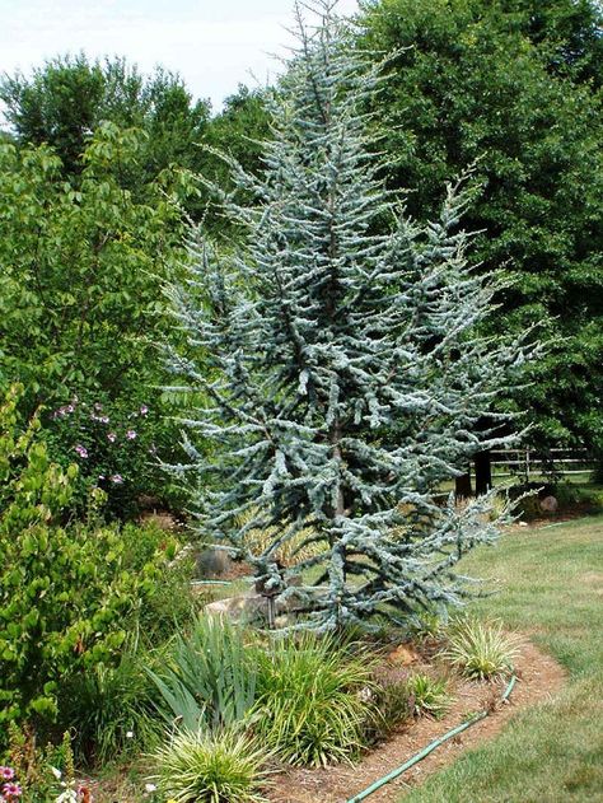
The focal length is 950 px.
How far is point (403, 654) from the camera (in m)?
6.39
